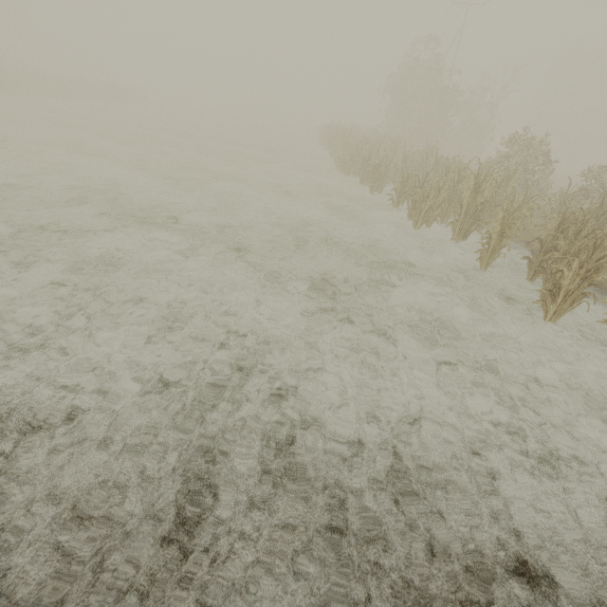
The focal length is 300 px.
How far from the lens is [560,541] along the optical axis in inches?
91.3

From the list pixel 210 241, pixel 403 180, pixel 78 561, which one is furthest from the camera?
pixel 403 180

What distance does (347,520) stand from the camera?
7.32ft

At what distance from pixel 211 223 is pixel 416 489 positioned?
6.50 metres

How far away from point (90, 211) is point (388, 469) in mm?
7634

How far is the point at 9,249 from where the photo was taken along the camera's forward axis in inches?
190

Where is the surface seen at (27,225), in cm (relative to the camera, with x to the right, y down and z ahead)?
(-516, -146, 566)

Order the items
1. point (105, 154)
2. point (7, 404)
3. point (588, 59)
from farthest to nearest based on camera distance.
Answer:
point (588, 59) → point (105, 154) → point (7, 404)

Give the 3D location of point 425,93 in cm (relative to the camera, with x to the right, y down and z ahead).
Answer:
(893, -1539, 2223)

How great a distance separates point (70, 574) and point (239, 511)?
100cm

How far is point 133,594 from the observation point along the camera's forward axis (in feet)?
5.75

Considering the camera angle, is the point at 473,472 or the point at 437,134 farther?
the point at 437,134

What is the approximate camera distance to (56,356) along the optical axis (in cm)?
314

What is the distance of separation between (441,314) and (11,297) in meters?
6.06

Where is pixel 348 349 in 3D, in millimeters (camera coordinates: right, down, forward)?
(578, 590, 3893)

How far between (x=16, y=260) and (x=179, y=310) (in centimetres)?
283

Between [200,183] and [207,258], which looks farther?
[200,183]

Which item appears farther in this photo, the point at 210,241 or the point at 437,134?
the point at 437,134

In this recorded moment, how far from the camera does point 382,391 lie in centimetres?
337

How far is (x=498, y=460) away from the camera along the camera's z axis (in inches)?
111

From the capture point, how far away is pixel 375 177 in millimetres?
11406

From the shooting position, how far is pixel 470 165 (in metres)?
23.3
